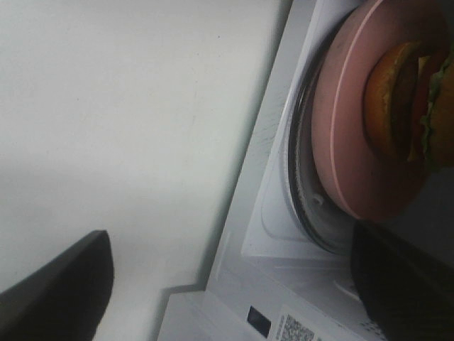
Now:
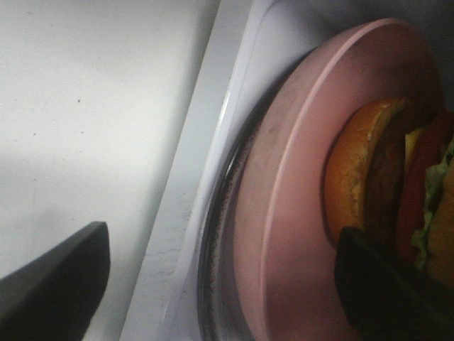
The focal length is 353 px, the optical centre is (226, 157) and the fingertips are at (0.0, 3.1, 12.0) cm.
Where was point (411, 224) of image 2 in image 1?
[420, 112]
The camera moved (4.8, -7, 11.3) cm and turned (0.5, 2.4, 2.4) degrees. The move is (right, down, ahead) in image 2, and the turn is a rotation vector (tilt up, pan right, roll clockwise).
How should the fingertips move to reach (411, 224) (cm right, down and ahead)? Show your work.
In image 1: (420, 112)
Lens distortion: small
Without the rotation = (420, 112) rotated by (-0.5, -2.4, -2.4) degrees = (399, 108)
Parallax in y = 108 − 224 = -116 px
Pixels from centre = 108 − 157 = -49 px
Depth = (focal length × move down − pixels from centre × move ahead) ÷ parallax = (353 × (-7) − (-49) × 11.3) ÷ (-116) = (-2471 − (-553.7)) ÷ (-116) = -1917.3 ÷ (-116) = 16.5 cm
Right of the camera = (x − centre x) × depth ÷ focal length = (411 − 226) × 16.5 ÷ 353 = 8.6 cm
Down from the camera = (y − centre y) × depth ÷ focal length = (224 − 157) × 16.5 ÷ 353 = 3.1 cm
From the fingertips = (right, down, depth) − fingertips = (8.6, 3.1, 16.5) − (0.0, 3.1, 12.0) = (8.6, 0.0, 4.5) cm
Would closing now pinch that exact spot? no
